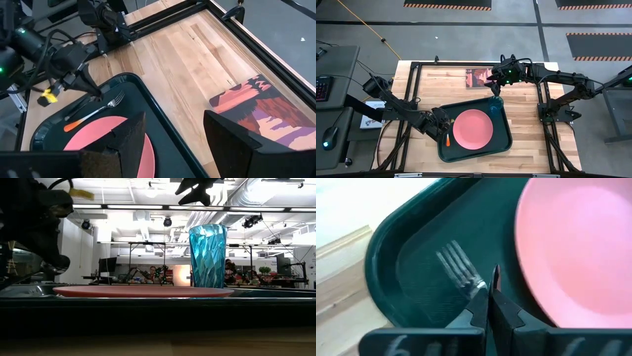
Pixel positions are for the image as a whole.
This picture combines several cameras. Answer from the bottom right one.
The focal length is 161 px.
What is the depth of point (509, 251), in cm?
19.1
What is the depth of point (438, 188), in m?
0.17
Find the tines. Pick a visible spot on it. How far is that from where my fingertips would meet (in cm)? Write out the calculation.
Where the fingertips would meet: at (490, 296), depth ≈ 11.0 cm
Tines: at (456, 267), depth ≈ 17.7 cm
Forward = object depth - fingertip depth = 17.7 - 11.0 = 6.7 cm
Right of the fingertips ≈ -3.1 cm
Down from the fingertips ≈ -2.0 cm
Total distance = √(forward² + right² + down²) = √(6.7² + (-3.1)² + (-2.0)²) = 7.6 cm
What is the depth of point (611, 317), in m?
0.18
